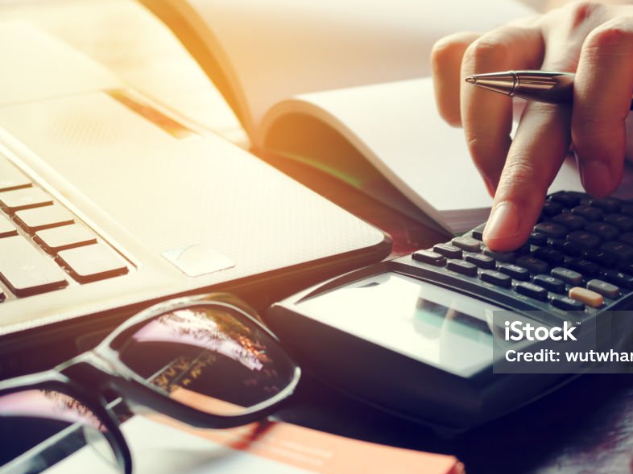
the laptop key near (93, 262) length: 2 centimetres.
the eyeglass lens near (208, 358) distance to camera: 34 centimetres.
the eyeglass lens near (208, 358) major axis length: 5 centimetres.
